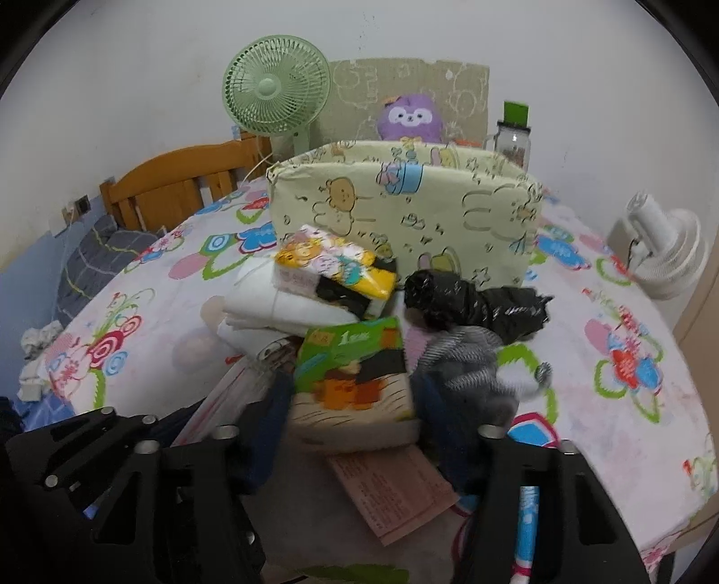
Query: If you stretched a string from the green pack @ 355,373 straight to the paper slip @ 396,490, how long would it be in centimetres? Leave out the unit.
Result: 5.6
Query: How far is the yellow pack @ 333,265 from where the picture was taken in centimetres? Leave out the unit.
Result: 15.8
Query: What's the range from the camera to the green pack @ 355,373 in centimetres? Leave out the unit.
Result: 12.1
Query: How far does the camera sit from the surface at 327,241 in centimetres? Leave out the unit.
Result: 17.3
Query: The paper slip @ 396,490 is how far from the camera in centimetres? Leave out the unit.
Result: 9.9
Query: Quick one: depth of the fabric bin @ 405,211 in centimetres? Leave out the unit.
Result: 17.0
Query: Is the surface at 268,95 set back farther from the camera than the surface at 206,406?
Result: yes
